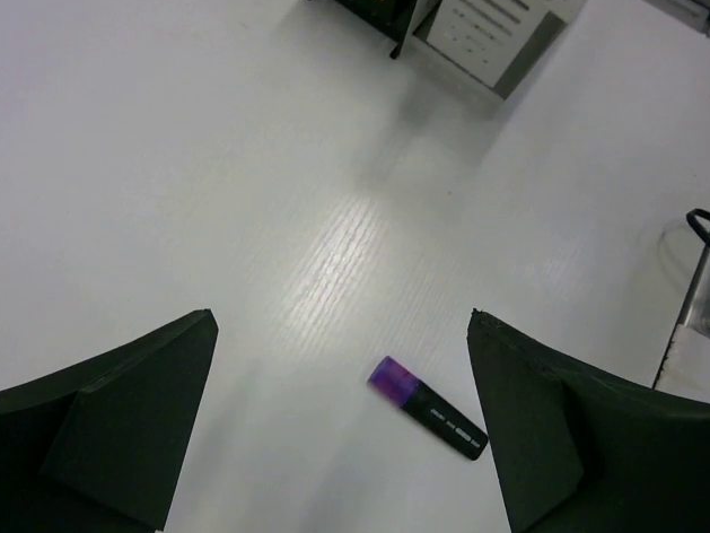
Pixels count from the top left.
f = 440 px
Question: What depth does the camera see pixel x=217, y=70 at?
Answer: 397 millimeters

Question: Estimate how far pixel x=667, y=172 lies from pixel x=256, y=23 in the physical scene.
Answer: 422 millimeters

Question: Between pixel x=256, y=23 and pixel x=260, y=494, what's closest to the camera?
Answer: pixel x=260, y=494

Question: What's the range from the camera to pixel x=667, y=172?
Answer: 428 millimeters

